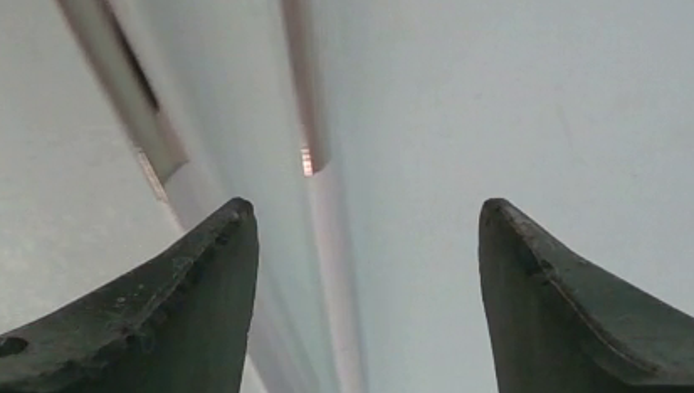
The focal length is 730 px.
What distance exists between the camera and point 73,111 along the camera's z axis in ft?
0.695

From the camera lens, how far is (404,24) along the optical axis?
0.194 m

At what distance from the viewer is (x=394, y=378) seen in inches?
10.21

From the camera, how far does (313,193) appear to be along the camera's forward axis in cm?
22.3

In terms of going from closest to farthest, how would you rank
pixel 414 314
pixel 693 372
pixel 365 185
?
pixel 693 372
pixel 365 185
pixel 414 314

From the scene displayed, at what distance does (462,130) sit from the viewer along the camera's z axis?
0.687ft

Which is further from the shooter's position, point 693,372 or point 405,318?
point 405,318

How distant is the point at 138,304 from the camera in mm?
94

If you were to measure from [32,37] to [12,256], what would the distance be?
0.077 m

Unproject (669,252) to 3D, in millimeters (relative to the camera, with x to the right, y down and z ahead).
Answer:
(102, 18, 228)

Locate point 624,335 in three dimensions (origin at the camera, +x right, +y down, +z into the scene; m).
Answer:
(0.030, 0.015, 0.079)

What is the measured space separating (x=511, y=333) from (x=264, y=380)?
0.164 metres

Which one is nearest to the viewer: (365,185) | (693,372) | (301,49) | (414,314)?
(693,372)

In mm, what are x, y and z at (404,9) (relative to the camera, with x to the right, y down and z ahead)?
(16, -51, 192)

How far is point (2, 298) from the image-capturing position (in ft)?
0.816

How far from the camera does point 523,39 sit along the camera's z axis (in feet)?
0.638

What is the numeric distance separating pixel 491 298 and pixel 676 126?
108 millimetres

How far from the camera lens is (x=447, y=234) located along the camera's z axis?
0.228m

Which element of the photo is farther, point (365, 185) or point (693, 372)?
point (365, 185)

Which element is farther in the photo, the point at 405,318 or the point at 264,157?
the point at 405,318

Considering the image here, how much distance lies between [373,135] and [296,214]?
0.036 metres

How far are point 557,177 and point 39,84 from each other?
0.154m

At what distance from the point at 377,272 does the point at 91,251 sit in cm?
9.2
